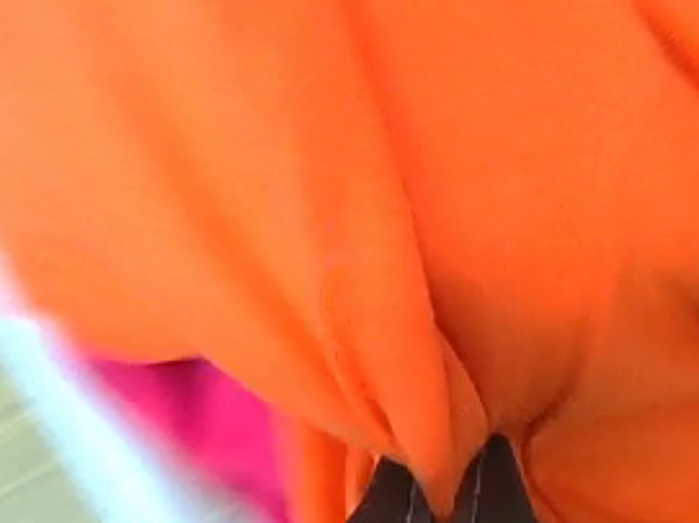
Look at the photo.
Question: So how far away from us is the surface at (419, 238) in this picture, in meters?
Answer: Its depth is about 0.133m.

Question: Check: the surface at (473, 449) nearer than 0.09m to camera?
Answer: Nope.

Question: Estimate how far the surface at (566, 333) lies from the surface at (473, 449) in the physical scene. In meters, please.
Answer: It's about 0.021m.

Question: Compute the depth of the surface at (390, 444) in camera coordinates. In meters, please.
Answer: 0.121m, roughly.

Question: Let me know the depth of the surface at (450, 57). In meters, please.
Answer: 0.138m, roughly.

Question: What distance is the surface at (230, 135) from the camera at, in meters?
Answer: About 0.138m from the camera.

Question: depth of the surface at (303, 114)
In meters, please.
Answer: Approximately 0.133m.

